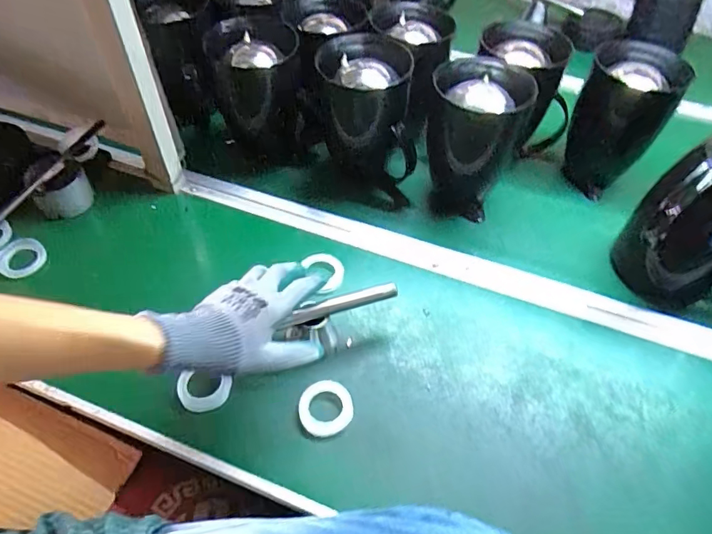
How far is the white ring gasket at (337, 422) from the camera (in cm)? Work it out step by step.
Edge pixels: (324, 380), (324, 438)
Actual size ≈ 6.3 cm
Size in pixels = 438 − 380 = 58 px
Focal length ≈ 490 px
Depth = focal length × actual size / size in pixels = 490 × 6.3 / 58 = 53.2 cm
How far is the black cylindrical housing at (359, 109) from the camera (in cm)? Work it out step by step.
Edge pixels: (391, 37), (395, 208)
Actual size ≈ 25.3 cm
Size in pixels = √((395 − 391)² + (208 − 37)²) = 171 px
Depth = focal length × actual size / size in pixels = 490 × 25.3 / 171 = 72.5 cm
